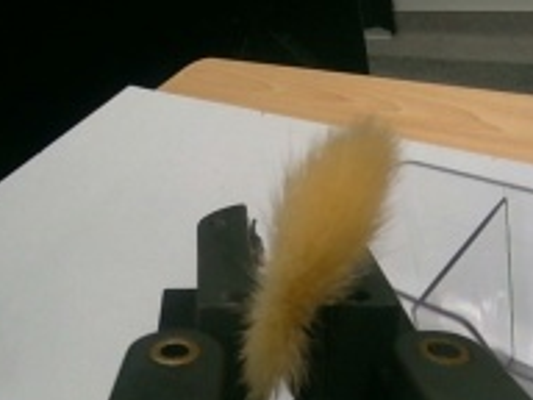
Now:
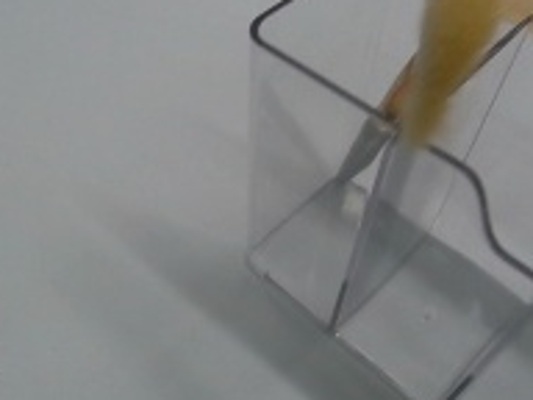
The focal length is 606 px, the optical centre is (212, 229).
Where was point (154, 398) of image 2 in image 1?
out of view
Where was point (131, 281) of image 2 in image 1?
out of view
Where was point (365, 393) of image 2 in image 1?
out of view
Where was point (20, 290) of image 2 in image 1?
out of view
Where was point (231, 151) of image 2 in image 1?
hidden
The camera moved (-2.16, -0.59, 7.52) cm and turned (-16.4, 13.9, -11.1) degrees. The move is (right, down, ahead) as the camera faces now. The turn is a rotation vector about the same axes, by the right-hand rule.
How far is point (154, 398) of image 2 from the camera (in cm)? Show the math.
In image 1: out of view, so can't triangulate
Depth ≈ 19.5 cm
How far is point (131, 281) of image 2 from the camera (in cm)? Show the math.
In image 1: out of view, so can't triangulate
Depth ≈ 21.9 cm
